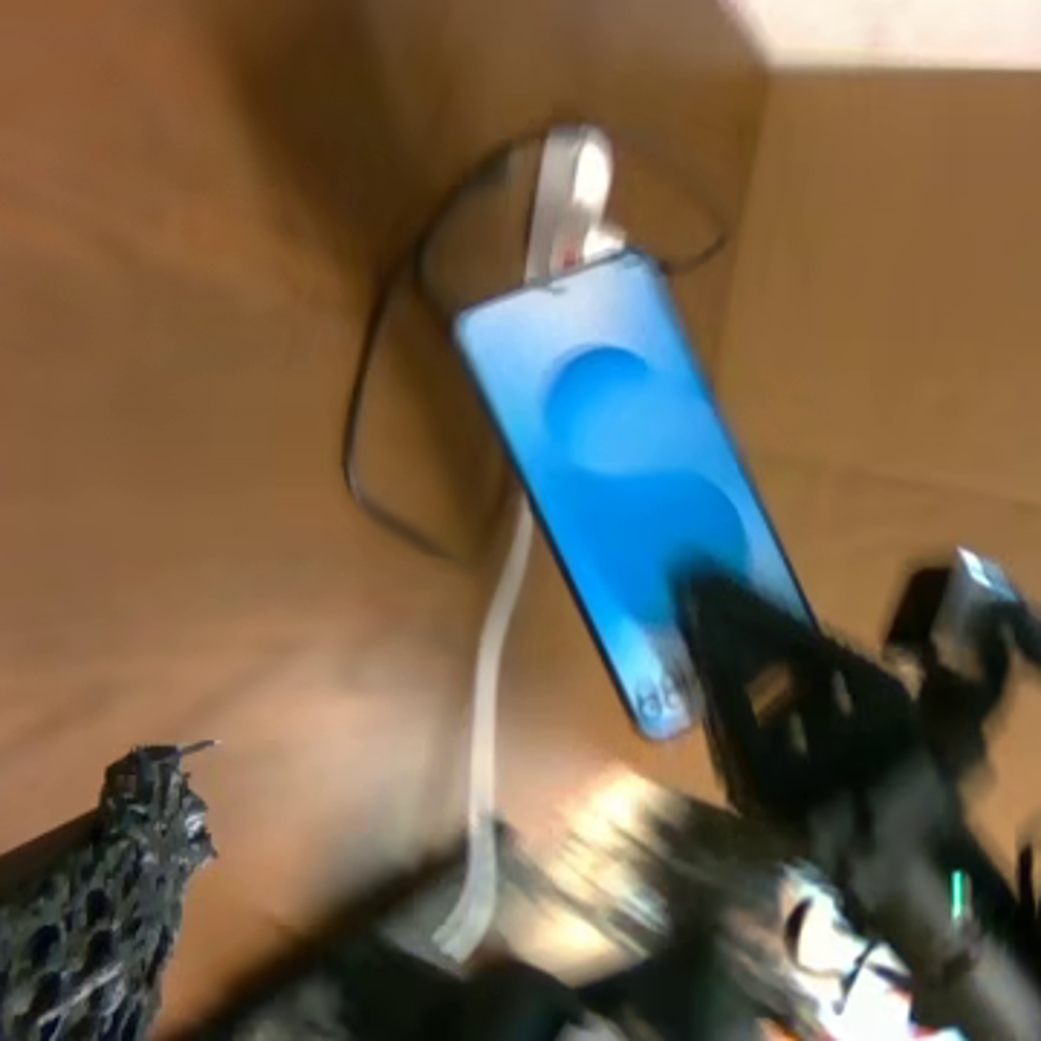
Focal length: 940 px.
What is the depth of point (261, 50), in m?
0.38
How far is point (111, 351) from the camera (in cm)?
35.5
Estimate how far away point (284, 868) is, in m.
0.59
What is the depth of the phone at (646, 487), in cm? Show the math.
Actual size ~ 6.7 cm
Edge pixels: (547, 533), (734, 448)
Size in the image = sqrt((734 - 547)**2 + (533 - 448)**2) = 205 px
Distance = focal length * actual size / size in the image = 940 * 6.7 / 205 = 30.7 cm
